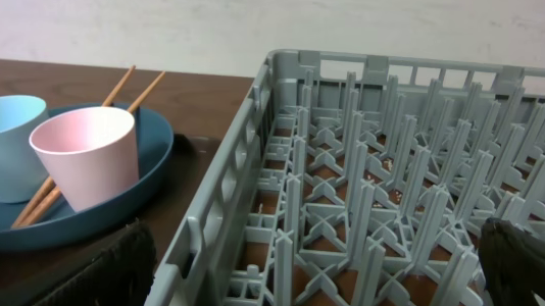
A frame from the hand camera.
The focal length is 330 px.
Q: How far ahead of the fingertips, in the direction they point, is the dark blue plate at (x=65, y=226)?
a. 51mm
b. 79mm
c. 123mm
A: c
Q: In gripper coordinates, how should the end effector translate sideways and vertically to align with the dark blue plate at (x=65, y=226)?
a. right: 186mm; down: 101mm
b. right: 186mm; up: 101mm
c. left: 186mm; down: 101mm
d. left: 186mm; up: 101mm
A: c
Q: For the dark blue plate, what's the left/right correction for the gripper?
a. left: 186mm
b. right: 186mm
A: a
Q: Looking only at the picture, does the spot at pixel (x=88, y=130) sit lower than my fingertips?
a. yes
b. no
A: b
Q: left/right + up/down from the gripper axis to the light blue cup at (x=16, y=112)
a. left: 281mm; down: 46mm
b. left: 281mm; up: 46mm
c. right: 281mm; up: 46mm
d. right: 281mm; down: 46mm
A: a
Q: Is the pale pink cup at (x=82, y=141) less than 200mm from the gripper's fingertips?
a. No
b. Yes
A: a
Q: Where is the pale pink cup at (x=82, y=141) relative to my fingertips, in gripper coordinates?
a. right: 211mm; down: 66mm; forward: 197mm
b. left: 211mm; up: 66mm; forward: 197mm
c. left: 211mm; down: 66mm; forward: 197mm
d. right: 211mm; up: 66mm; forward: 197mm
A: c
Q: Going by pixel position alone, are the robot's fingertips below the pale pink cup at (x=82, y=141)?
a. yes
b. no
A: a
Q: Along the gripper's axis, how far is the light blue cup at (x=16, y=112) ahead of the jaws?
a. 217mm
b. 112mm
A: a
